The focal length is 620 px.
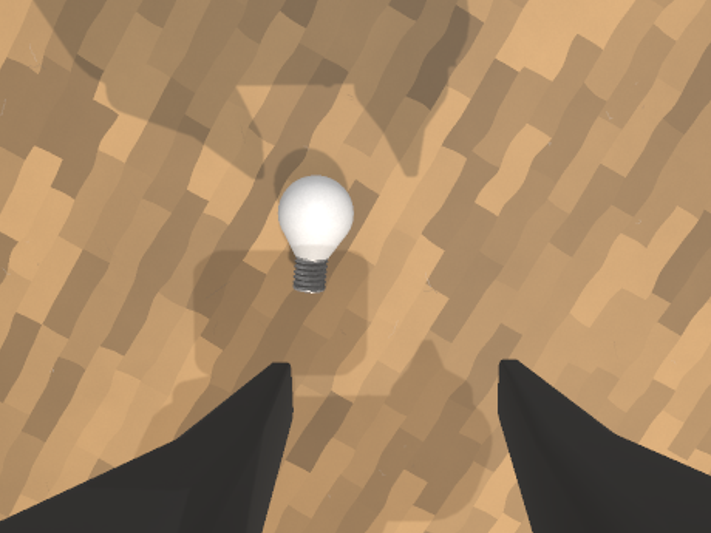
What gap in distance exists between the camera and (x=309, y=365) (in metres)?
0.244

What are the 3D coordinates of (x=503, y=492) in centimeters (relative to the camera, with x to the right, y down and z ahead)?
(5.9, 9.0, 25.3)

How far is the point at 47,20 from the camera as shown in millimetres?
220

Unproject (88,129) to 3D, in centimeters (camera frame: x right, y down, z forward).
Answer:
(-9.6, -5.0, 22.8)

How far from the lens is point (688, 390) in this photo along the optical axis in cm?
23.9

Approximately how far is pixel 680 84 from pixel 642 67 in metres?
0.015

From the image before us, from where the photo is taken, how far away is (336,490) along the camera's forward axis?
25.6 centimetres

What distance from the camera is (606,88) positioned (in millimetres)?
214

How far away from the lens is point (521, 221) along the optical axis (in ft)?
0.745

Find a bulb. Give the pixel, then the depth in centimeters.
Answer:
[314,226], 20.5 centimeters

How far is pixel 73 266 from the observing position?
240mm

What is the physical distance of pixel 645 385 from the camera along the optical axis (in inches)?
9.43
